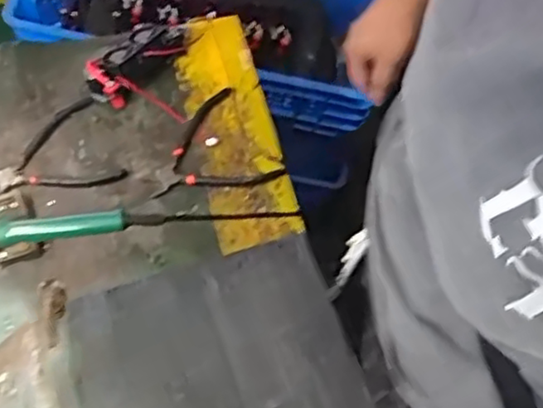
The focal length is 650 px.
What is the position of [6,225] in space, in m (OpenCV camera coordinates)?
(-0.246, 0.020, 0.584)

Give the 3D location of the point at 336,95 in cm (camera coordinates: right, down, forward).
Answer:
(9.5, -15.9, 96.2)

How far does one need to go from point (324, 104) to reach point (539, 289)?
2.389 ft

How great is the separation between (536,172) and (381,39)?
44.1 cm

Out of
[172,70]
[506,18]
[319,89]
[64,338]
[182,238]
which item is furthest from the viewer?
[319,89]

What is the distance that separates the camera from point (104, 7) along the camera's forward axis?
3.398ft

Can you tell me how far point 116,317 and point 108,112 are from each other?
0.800 feet

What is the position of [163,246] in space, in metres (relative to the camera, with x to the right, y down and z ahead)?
(-0.113, 0.045, 0.671)

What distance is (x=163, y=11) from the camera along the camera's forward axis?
102.6cm

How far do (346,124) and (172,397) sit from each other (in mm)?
553

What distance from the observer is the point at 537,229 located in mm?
264

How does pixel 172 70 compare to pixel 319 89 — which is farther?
pixel 319 89

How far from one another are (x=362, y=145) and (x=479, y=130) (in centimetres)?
89.4

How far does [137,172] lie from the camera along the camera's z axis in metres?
0.71

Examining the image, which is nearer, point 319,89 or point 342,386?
point 342,386

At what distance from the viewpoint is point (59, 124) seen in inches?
28.07

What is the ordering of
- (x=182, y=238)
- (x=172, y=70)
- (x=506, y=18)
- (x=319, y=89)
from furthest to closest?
(x=319, y=89) > (x=172, y=70) > (x=182, y=238) > (x=506, y=18)

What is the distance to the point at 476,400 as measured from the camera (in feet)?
1.65

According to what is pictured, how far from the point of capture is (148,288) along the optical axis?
2.134 feet

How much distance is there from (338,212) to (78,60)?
2.061ft

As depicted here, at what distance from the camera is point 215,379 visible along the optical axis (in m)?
0.62

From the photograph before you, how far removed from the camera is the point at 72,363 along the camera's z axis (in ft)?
1.97

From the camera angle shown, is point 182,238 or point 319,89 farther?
point 319,89
